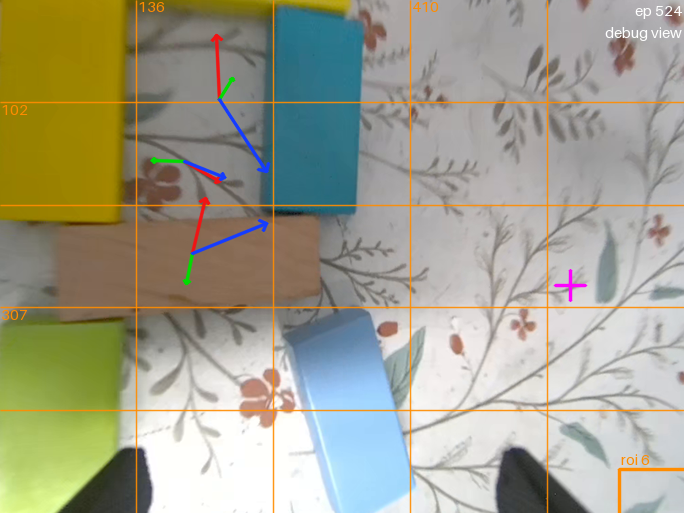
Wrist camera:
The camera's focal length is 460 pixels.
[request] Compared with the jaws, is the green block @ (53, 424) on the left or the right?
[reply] left
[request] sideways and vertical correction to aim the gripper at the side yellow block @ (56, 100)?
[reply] 2.8 inches to the left and 2.3 inches up
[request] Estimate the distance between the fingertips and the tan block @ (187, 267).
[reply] roughly 2.5 inches
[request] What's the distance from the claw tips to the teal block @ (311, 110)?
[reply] roughly 3.7 inches
